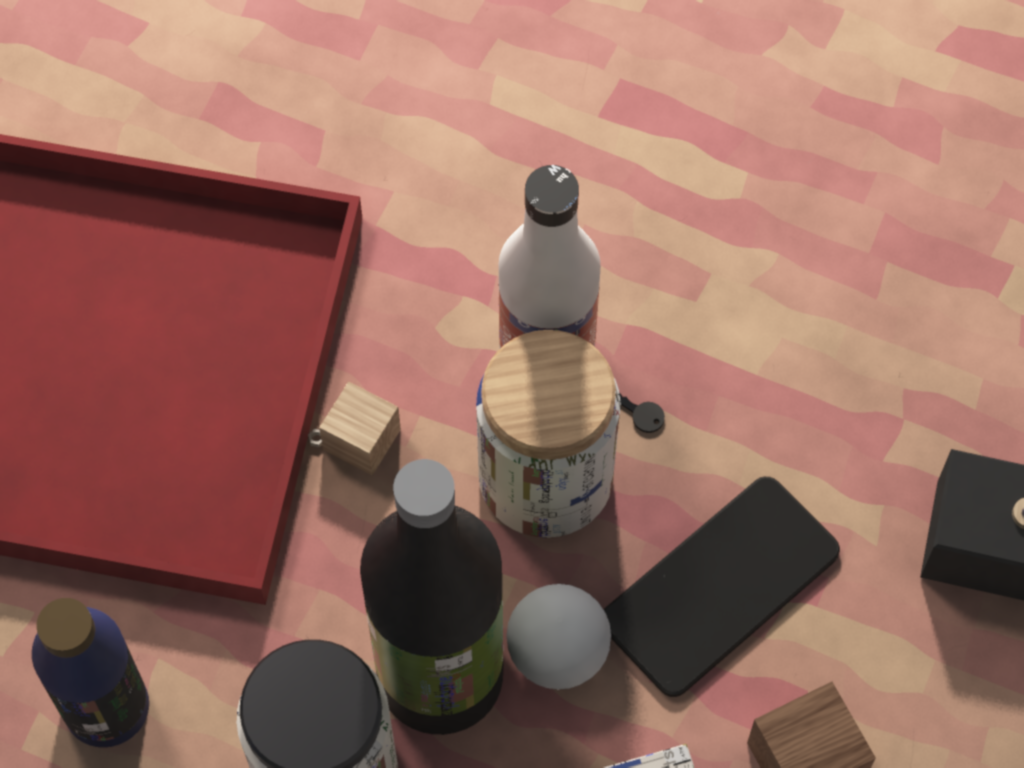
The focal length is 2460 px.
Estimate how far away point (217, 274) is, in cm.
158.9
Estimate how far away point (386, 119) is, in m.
1.64
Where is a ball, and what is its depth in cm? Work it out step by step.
Location: (558, 636)
Edge pixels: (559, 584), (559, 688)
Apparent size = 688 - 584 = 104 px
Actual size ≈ 6.1 cm
Depth = focal length · actual size / apparent size = 2460 · 6.1 / 104 = 144.3 cm
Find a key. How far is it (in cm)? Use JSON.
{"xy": [644, 414], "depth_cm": 154.8}
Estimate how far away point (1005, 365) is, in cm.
156.6
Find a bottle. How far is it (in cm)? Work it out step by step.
Location: (549, 263)
Edge pixels: (499, 257), (599, 256)
Apparent size = √((599 - 499)² + (257 - 256)²) = 100 px
Actual size ≈ 5.8 cm
Depth = focal length · actual size / apparent size = 2460 · 5.8 / 100 = 142.7 cm
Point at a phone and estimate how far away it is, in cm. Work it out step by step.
Location: (720, 585)
Edge pixels: (632, 661), (806, 509)
Apparent size = √((806 - 632)² + (661 - 509)²) = 231 px
Actual size ≈ 14.6 cm
Depth = focal length · actual size / apparent size = 2460 · 14.6 / 231 = 155.5 cm
